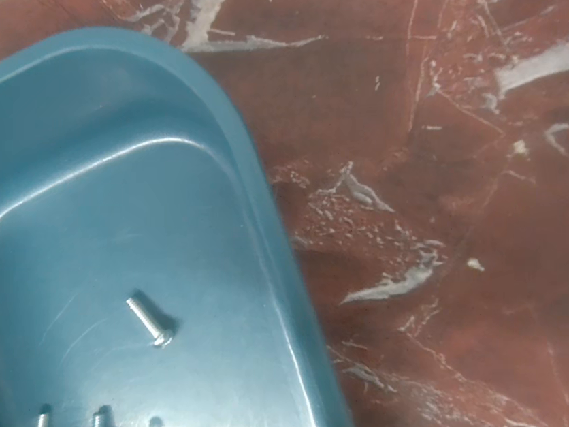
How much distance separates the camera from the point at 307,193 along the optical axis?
181 millimetres

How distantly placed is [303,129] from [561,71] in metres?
0.087

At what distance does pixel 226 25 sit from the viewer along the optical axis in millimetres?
185

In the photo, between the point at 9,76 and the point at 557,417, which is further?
the point at 557,417

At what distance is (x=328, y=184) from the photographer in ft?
0.591

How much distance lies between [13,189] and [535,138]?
20.4 centimetres

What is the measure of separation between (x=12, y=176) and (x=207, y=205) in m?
0.085

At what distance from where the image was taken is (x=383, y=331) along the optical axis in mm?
177

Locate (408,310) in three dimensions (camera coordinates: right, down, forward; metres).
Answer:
(0.044, 0.034, 0.176)

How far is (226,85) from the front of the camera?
18.5cm

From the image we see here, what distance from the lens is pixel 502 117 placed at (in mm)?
174

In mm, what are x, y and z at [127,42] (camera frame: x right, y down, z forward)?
(-42, -42, 119)

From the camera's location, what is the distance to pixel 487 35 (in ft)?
0.575

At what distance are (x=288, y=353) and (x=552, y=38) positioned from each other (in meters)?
0.137

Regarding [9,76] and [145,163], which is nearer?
[9,76]

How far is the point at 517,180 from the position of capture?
0.569 feet

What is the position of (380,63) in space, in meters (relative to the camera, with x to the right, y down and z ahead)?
(0.034, -0.051, 0.179)

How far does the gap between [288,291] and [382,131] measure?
0.087 m

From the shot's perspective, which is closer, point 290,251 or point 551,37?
point 290,251

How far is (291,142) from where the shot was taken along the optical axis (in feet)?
0.597

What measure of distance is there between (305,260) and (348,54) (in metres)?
0.074
